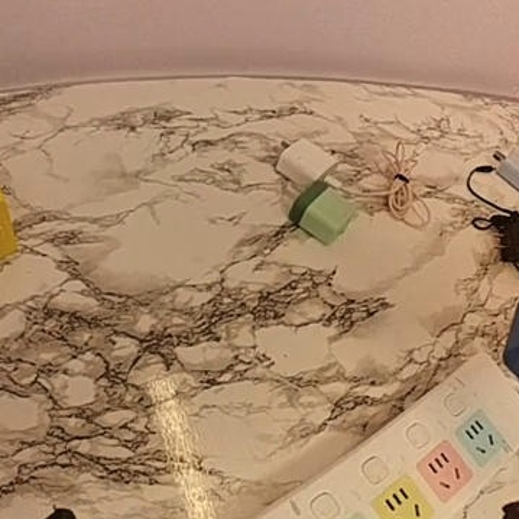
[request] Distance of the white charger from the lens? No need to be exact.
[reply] Approximately 44 centimetres
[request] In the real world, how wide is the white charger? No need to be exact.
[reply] Approximately 4 centimetres
